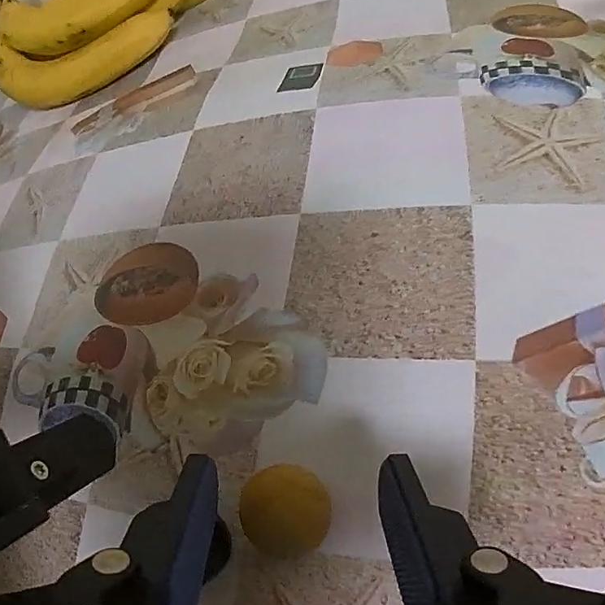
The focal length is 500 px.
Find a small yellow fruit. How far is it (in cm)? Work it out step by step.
Location: (285, 508)
Edge pixels: (238, 511), (332, 511)
Apparent size = 332 − 238 = 94 px
True size ≈ 2.6 cm
Depth = focal length × true size / apparent size = 500 × 2.6 / 94 = 13.8 cm
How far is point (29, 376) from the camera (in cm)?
20.3
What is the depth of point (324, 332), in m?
0.165
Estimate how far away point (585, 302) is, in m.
0.139
